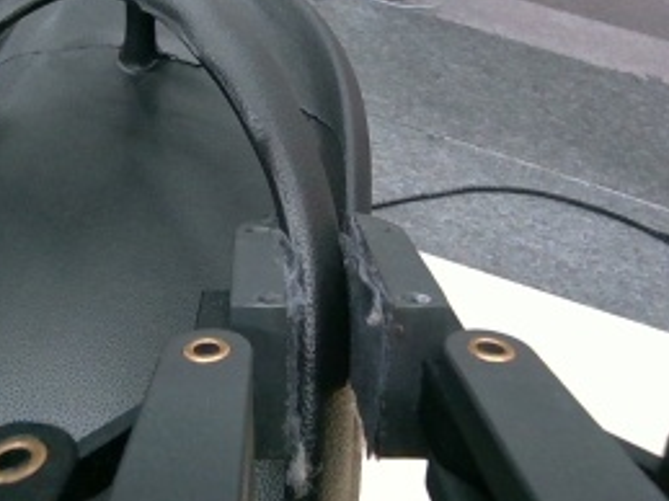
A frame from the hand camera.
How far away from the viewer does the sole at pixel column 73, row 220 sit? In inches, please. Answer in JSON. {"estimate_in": 6.0}
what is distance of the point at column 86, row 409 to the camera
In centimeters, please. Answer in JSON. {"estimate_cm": 12.1}
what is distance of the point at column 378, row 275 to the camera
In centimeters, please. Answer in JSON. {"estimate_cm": 8.5}
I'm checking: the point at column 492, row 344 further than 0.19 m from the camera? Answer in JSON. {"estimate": false}
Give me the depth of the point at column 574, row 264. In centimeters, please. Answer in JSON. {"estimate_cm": 115.4}
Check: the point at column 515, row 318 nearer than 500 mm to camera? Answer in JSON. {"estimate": true}
